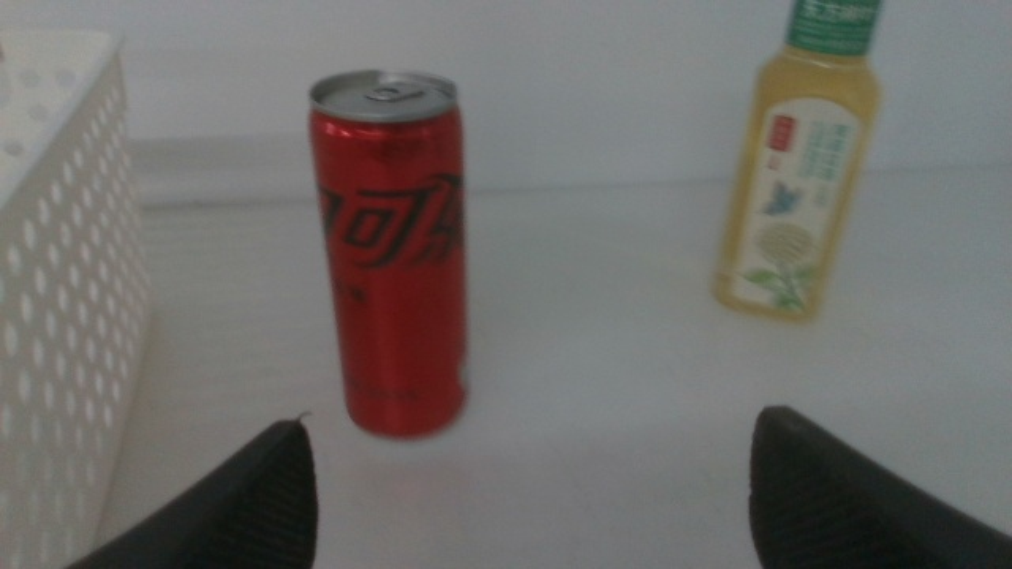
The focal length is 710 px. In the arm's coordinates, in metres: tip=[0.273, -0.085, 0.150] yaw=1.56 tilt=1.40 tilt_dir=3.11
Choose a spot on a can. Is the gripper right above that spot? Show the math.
Can: pixel (392, 253)
Going straight down, the gripper lands: below the picture
Gap right in the picture ≈ -0.041 m
Gap up in the picture ≈ 0.143 m
Picture right, in the arm's axes = (cos(yaw), sin(yaw)) = (cos(1.56), sin(1.56)) = (0.011, 1.000)
Picture up, in the arm's axes = (-sin(yaw), cos(yaw)) = (-1.000, 0.011)
Move = gap right × picture right + gap up × picture up = -0.041 × (0.011, 1.000) + 0.143 × (-1.000, 0.011) = (-0.143, -0.039) m
Target = tip + move = (0.273, -0.085) + (-0.143, -0.039) = (0.130, -0.124) m
Length of the move = √((-0.143)² + (-0.039)²) = 0.148 m
Lined up (within 0.02 m)? 0.148 ≥ 0.02, so no
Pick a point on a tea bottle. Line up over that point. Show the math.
Tea bottle: pixel (799, 173)
Going straight down, the gripper lands: below the picture
Gap right in the picture ≈ 0.154 m
Gap up in the picture ≈ 0.256 m
Picture right, in the arm's axes = (cos(yaw), sin(yaw)) = (cos(1.56), sin(1.56)) = (0.011, 1.000)
Picture up, in the arm's axes = (-sin(yaw), cos(yaw)) = (-1.000, 0.011)
Move = gap right × picture right + gap up × picture up = 0.154 × (0.011, 1.000) + 0.256 × (-1.000, 0.011) = (-0.254, 0.157) m
Target = tip + move = (0.273, -0.085) + (-0.254, 0.157) = (0.019, 0.072) m
Length of the move = √((-0.254)² + 0.157²) = 0.299 m
Lined up to begin with (within 0.02 m)? 0.299 ≥ 0.02, so no
